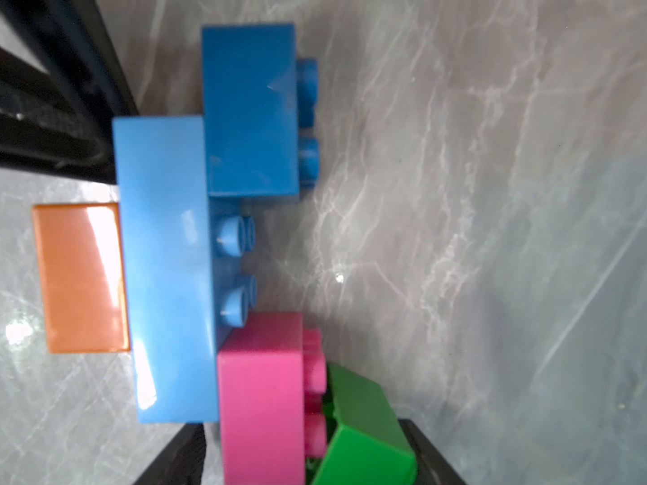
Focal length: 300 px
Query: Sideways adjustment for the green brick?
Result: Right: 1.5 centimetres
